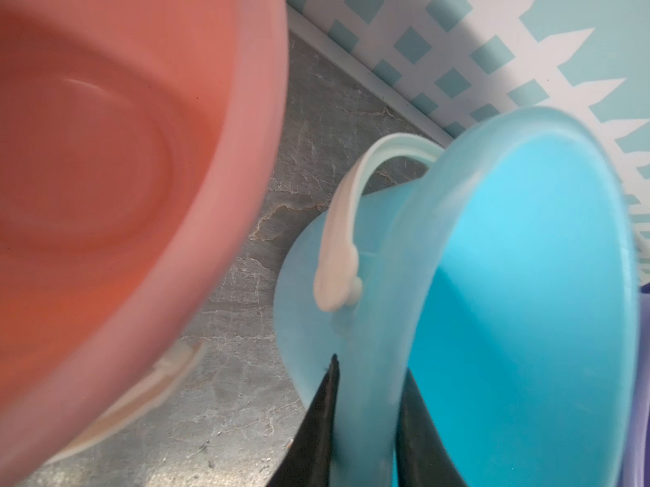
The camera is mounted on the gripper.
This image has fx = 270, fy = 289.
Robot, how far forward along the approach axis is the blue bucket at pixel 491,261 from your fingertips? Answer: Estimated 100 millimetres.
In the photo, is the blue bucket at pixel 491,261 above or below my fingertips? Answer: In the photo, the blue bucket at pixel 491,261 is above the fingertips.
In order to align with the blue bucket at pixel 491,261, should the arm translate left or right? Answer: Looks like right.
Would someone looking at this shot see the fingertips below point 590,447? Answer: No.
